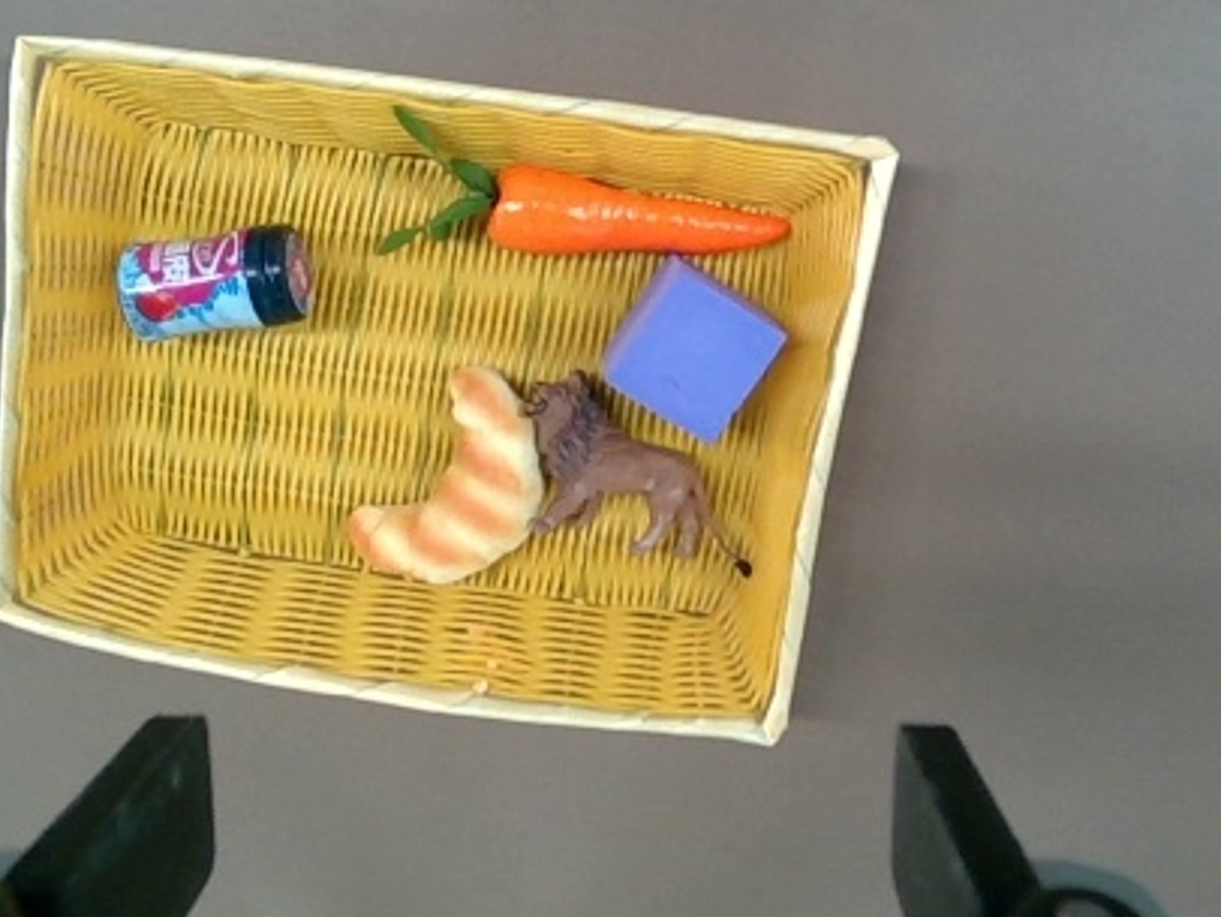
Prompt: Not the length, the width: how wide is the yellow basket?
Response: 383 millimetres

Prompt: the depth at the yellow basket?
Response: 604 millimetres

